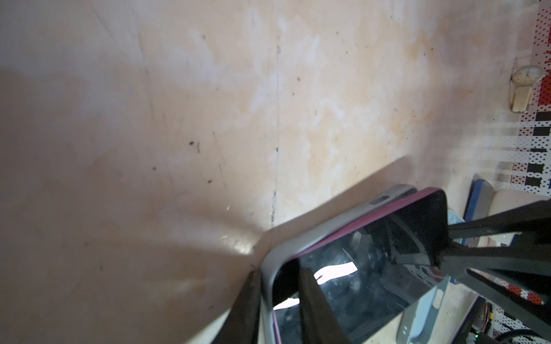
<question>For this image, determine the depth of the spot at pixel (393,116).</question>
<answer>About 144 millimeters from the camera.</answer>
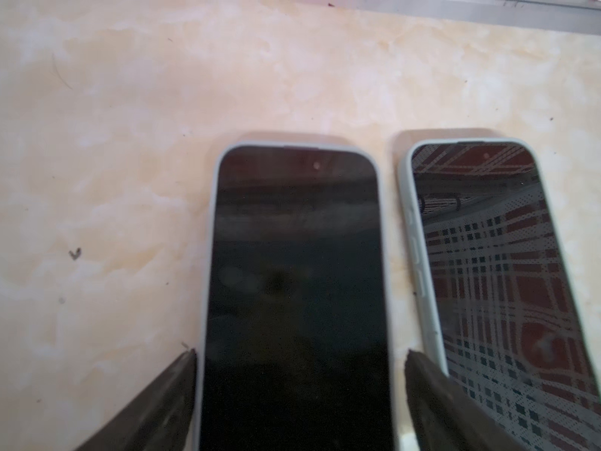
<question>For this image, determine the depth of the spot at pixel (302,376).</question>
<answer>About 92 millimeters from the camera.</answer>
